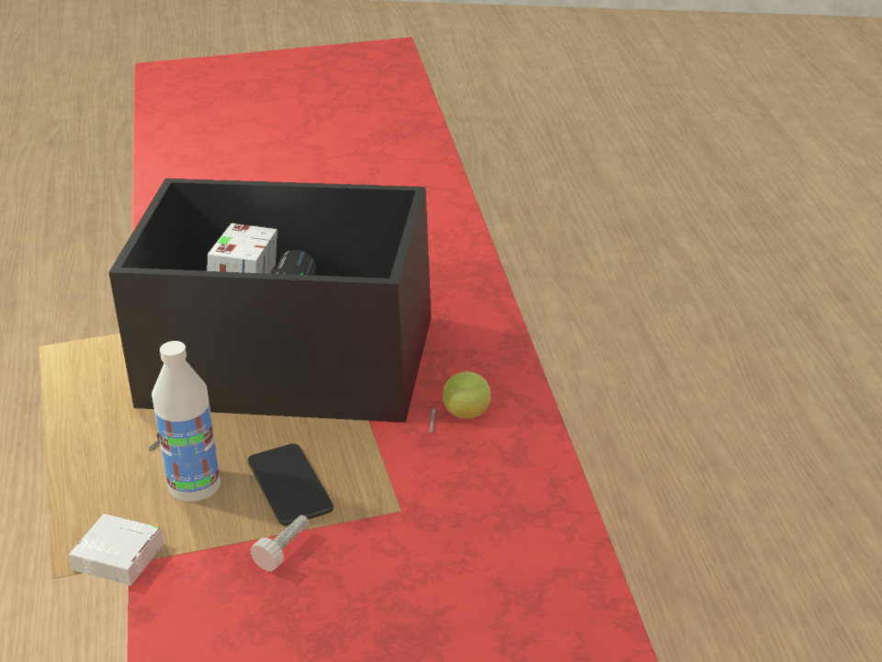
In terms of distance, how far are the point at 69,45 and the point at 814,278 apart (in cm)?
283.1

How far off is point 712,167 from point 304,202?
2.43 metres

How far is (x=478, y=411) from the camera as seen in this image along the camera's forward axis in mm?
1966

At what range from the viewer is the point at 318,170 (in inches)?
102.63

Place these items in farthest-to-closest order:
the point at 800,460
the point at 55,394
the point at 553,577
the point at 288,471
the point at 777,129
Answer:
1. the point at 777,129
2. the point at 800,460
3. the point at 55,394
4. the point at 288,471
5. the point at 553,577

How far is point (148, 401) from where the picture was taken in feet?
6.64

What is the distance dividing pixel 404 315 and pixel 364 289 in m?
0.08

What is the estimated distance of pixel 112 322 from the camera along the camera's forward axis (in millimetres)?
3722

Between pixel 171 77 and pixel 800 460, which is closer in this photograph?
pixel 171 77

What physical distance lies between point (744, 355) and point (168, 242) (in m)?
1.80

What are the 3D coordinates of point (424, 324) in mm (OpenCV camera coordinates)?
(-24, -10, 2124)

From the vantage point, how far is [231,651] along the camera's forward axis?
1650mm

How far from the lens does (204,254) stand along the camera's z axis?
2.17 meters

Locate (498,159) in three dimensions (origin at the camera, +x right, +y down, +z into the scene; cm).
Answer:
(17.1, -51.1, 439.5)

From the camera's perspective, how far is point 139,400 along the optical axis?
2.02 meters

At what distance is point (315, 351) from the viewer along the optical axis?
1.94 meters
